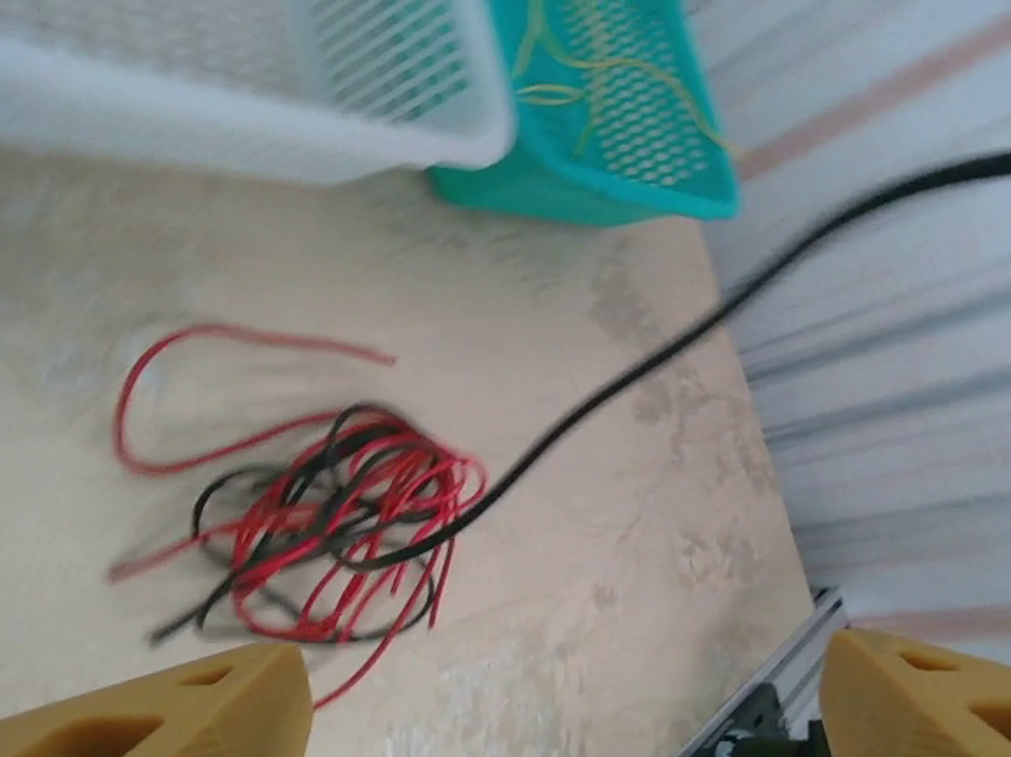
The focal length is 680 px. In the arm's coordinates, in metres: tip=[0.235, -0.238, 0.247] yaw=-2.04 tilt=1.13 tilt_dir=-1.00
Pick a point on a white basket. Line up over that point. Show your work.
White basket: at (247, 114)
Going straight down, the gripper lands at: (70, 701)
Gap right in the image ≈ -0.026 m (measured parallel to the ground, though from here the point appears right of the landing spot)
Gap up in the image ≈ 0.180 m
Image right, in the arm's axes = (cos(yaw), sin(yaw)) = (cos(-2.04), sin(-2.04)) = (-0.452, -0.892)
Image up, in the arm's axes = (-sin(yaw), cos(yaw)) = (0.892, -0.452)
Move = gap right × image right + gap up × image up = -0.026 × (-0.452, -0.892) + 0.180 × (0.892, -0.452) = (0.172, -0.058) m
New position = tip + move = (0.235, -0.238) + (0.172, -0.058) = (0.407, -0.296) m
Distance to move = √(0.172² + (-0.058)²) = 0.182 m
Lined up before the move (within 0.02 m)? 0.182 ≥ 0.02, so no
